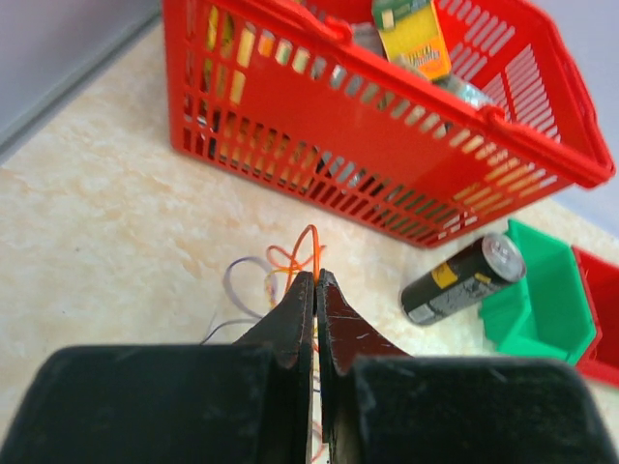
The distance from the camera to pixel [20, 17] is 38.6 centimeters.
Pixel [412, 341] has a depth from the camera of 46.1 centimeters.
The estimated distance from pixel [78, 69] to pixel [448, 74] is 49.7 centimeters.
